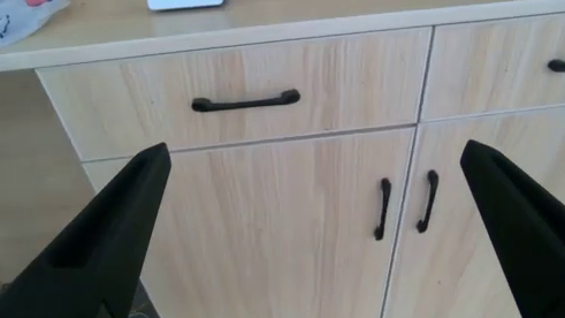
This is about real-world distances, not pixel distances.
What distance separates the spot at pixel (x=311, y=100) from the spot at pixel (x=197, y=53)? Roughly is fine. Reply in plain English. Approximately 145 mm.
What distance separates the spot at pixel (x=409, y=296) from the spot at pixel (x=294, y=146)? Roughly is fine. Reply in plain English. Approximately 492 mm.
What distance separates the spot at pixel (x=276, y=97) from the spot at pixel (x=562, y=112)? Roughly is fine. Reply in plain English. Approximately 415 mm.
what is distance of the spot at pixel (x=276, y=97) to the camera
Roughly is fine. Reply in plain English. 456 mm.
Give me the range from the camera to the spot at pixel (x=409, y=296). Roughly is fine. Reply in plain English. Approximately 793 mm.
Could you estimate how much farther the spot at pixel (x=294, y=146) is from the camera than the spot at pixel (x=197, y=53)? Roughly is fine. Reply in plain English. The spot at pixel (x=294, y=146) is 94 mm farther back.
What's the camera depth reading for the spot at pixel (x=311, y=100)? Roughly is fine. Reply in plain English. 470 mm, roughly.
